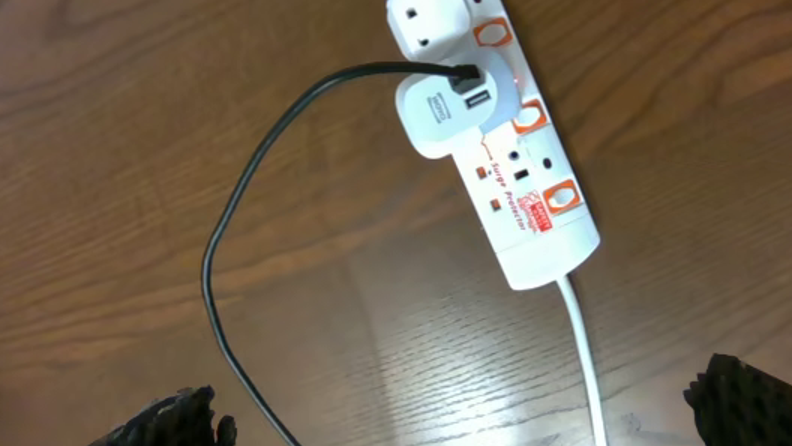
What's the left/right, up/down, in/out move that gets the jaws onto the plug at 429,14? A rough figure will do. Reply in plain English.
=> Looks like 1 centimetre to the left, 7 centimetres up and 25 centimetres forward.
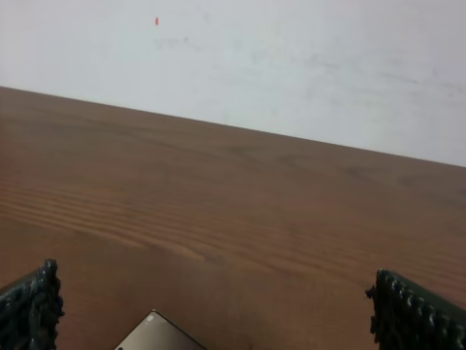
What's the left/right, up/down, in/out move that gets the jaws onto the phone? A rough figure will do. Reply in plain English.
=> Looks like 5 centimetres to the left, 15 centimetres down and 10 centimetres forward.
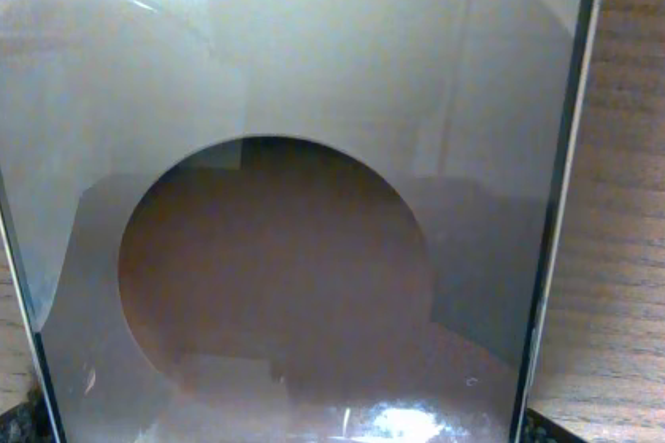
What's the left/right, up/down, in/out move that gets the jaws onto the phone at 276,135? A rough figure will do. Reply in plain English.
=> Looks like 0 centimetres to the left, 6 centimetres up and 0 centimetres back.
